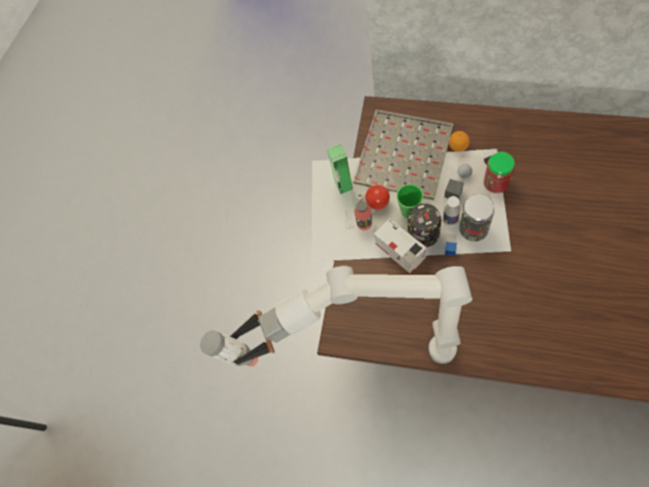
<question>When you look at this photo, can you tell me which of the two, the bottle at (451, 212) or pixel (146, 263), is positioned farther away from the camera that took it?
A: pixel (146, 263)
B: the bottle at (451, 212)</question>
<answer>A</answer>
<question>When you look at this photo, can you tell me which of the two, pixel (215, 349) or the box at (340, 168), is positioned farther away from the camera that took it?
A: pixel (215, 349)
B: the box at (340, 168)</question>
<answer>B</answer>
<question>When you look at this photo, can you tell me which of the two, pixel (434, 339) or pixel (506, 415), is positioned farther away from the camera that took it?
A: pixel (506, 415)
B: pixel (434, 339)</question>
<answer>A</answer>
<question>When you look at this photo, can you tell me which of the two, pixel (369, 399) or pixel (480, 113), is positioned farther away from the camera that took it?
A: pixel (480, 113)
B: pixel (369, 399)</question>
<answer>B</answer>
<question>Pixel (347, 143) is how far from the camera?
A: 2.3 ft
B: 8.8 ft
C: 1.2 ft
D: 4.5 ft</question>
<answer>B</answer>
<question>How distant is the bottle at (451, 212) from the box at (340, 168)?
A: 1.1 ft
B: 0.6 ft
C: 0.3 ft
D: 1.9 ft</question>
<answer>A</answer>
